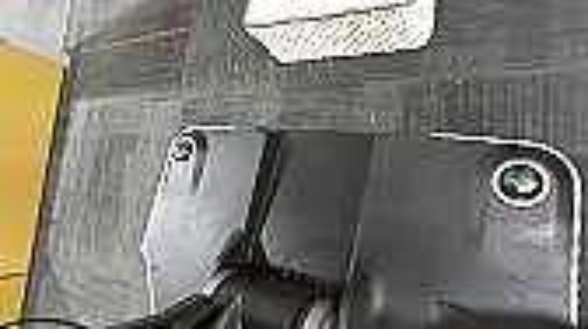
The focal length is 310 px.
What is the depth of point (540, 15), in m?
0.590
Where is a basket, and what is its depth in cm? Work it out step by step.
Position in the image: (348, 22)
Opposite edges: (246, 31), (432, 31)
Apparent span = 432 - 246 = 186 px
True span ~ 40.5 cm
Depth = focal length * true span / apparent span = 310 * 40.5 / 186 = 67.5 cm
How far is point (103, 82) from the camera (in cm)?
124.4
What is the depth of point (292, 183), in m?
0.522
